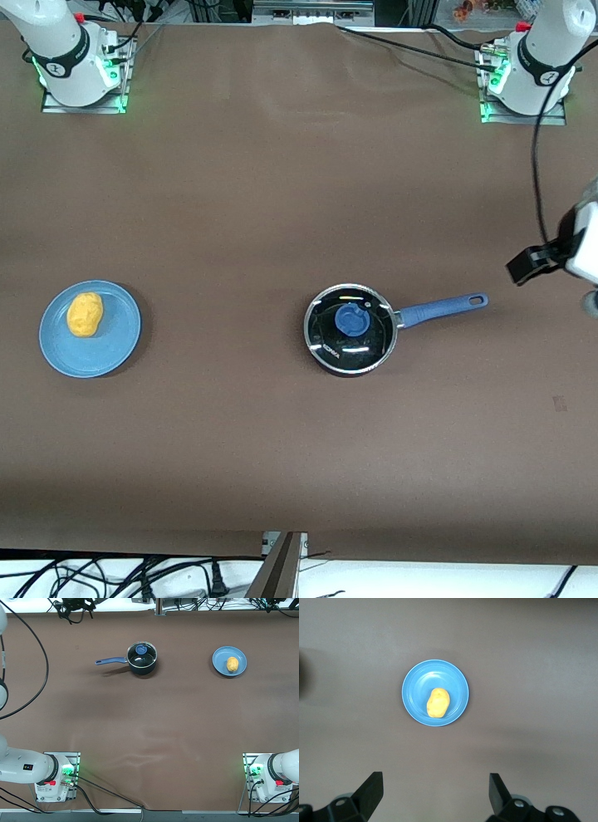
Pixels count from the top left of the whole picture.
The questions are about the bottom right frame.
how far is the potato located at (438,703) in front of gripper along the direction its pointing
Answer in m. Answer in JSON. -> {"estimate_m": 0.355}
